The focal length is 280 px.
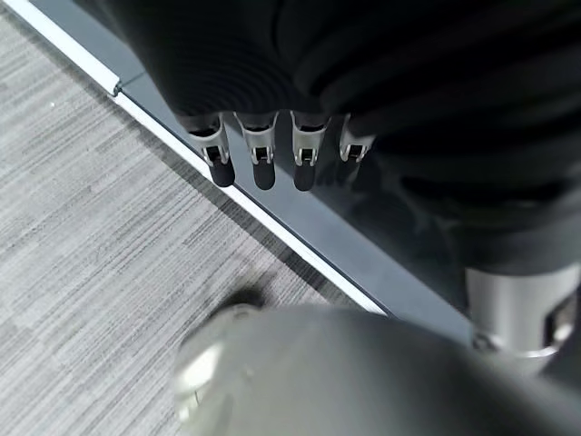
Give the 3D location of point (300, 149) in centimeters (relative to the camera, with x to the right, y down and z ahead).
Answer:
(0.2, -4.2, 13.9)

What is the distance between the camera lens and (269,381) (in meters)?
0.10

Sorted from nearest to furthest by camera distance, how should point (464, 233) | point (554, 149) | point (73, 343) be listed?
point (554, 149)
point (464, 233)
point (73, 343)

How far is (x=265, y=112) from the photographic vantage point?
0.09 meters

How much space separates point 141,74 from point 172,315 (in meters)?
0.49

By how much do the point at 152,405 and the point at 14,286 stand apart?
0.37 m

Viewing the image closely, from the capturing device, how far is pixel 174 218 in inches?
25.32

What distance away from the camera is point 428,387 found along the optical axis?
0.07 meters

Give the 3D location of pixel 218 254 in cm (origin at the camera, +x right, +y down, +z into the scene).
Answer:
(-17.6, 4.6, 63.4)

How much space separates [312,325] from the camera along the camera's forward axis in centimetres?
10.6

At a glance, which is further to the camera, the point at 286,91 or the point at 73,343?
the point at 73,343

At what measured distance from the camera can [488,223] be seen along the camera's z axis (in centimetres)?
7.0

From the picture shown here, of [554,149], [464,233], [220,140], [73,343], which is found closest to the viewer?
[554,149]

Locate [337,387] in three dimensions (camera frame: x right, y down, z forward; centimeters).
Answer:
(1.2, 4.5, 8.3)

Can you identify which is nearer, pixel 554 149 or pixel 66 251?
pixel 554 149

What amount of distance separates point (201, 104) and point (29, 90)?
3.021 feet

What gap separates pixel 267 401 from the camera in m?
0.10

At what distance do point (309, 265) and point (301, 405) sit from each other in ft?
1.86

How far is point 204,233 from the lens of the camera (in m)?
0.64

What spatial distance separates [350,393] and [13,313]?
2.466 ft

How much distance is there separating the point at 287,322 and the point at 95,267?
2.068ft

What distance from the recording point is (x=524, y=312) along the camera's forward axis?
8.9 cm
